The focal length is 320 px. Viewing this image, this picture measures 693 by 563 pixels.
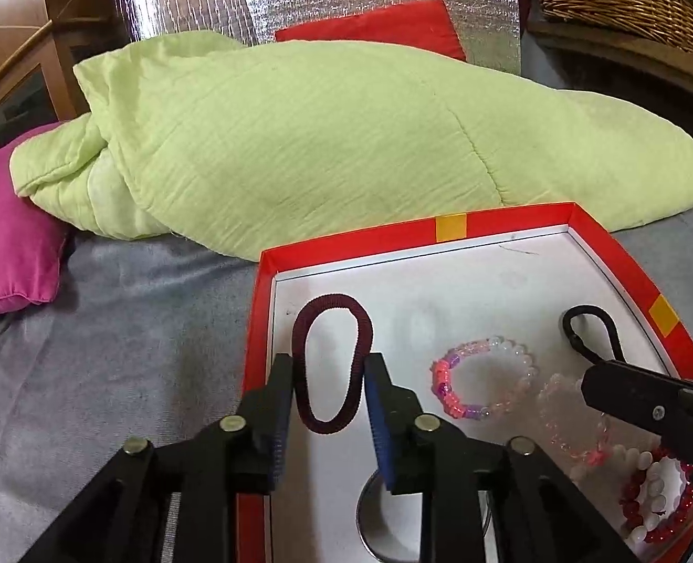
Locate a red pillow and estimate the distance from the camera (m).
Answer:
(379, 28), 0.550 m

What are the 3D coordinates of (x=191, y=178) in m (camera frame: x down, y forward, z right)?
(-0.071, 0.193, -0.104)

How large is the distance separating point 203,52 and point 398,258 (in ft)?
1.022

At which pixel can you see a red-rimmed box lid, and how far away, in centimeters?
[494, 222], 22.8 centimeters

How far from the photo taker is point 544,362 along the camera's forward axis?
0.517 ft

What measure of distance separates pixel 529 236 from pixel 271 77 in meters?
0.233

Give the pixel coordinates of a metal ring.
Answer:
[381,524]

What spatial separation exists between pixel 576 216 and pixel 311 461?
271mm

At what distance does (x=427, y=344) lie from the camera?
0.597 feet

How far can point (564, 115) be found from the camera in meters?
0.214

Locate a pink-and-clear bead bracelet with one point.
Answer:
(484, 372)

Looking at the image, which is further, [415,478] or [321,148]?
[321,148]

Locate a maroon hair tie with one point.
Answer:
[333,361]

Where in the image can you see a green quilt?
(305, 141)

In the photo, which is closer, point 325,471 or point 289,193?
point 325,471

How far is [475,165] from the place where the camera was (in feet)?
0.714

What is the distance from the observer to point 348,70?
0.196 m

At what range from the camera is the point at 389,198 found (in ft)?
0.738

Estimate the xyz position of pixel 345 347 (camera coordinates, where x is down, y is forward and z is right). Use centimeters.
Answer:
(3.9, 19.0, -0.1)

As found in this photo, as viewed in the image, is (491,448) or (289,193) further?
(289,193)

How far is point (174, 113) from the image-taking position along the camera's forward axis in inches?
7.34

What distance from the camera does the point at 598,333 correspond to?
0.161 m

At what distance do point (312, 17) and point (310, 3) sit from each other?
0.039m
